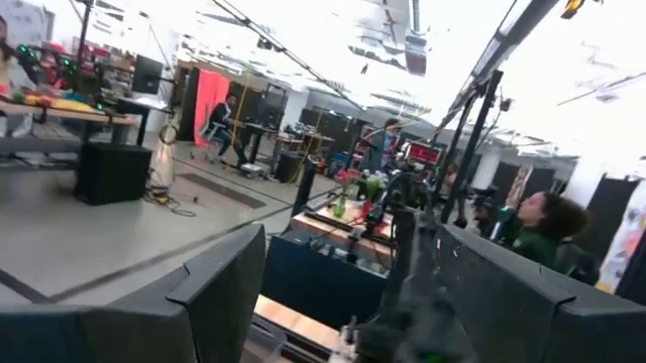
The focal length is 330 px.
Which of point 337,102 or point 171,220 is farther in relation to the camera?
point 337,102

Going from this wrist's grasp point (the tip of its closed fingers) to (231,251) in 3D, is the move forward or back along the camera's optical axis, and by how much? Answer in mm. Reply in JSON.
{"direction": "back", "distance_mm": 27}

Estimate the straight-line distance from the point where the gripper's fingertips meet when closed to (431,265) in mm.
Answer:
480

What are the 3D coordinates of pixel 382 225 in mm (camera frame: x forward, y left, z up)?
(2148, -375, -271)

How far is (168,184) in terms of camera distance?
4.169 metres

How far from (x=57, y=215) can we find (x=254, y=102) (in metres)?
3.407

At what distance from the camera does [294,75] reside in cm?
548.6

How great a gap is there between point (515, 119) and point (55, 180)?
603.6 centimetres

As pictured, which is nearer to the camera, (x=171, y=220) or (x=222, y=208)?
(x=171, y=220)

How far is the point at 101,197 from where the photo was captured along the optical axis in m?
3.210

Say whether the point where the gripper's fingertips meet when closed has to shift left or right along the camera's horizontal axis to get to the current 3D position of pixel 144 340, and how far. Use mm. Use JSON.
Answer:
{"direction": "left", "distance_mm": 36}

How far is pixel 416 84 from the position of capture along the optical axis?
527.9 centimetres

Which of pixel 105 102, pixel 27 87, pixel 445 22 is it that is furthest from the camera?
pixel 445 22

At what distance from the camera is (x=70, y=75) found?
3.349 meters

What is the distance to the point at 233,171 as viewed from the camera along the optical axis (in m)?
6.031

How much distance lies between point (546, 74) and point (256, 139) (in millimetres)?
4492

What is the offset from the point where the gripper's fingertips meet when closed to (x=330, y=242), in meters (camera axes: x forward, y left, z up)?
(1.690, -0.021, -0.302)

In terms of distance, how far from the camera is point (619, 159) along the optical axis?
155.81 inches

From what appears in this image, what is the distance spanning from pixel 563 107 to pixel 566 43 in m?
1.069

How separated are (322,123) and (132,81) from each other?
283.1 centimetres

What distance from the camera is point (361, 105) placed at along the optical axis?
544.4cm

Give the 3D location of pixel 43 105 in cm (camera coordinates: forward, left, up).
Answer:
(261.5, 227.5, 63.8)

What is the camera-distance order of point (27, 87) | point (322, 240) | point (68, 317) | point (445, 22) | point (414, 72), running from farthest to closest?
point (414, 72) → point (445, 22) → point (27, 87) → point (322, 240) → point (68, 317)

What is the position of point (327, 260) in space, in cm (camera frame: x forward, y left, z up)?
(177.7, -1.4, -41.6)

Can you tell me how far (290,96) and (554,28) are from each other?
3.740 m

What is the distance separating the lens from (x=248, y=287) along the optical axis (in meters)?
0.088

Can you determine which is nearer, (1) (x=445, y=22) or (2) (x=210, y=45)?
(1) (x=445, y=22)
